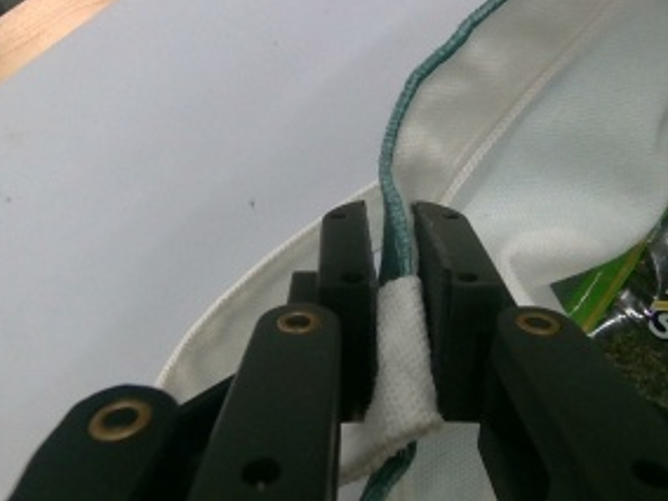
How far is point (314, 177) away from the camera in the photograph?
0.209 m

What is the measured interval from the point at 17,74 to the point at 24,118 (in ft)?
0.087

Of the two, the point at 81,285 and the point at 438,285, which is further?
the point at 81,285

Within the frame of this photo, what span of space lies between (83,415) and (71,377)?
0.141 meters

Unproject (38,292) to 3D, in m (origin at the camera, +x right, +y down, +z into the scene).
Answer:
(-0.112, 0.016, 0.198)

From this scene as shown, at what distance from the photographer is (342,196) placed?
0.205 m

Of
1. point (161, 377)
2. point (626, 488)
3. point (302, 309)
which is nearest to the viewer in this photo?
point (626, 488)

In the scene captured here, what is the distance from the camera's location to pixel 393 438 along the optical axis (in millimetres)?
82

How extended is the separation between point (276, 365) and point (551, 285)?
12.4 centimetres

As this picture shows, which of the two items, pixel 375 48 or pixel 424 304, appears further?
pixel 375 48

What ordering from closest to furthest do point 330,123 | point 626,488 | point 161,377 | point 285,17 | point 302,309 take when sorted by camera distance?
1. point 626,488
2. point 302,309
3. point 161,377
4. point 330,123
5. point 285,17

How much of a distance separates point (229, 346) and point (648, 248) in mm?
150

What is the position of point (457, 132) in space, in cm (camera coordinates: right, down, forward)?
(3.7, -3.5, 15.2)

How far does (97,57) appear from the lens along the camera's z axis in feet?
0.789

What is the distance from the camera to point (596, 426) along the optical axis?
2.16 inches

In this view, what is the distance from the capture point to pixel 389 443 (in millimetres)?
83

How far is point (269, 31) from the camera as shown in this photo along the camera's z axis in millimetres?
239

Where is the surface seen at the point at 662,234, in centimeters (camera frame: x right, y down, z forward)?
(11.2, -0.6, 16.9)

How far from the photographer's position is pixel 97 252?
203 mm

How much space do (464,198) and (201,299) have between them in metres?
0.103

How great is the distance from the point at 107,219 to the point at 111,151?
0.106 feet

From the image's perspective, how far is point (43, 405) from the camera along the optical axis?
7.16 inches
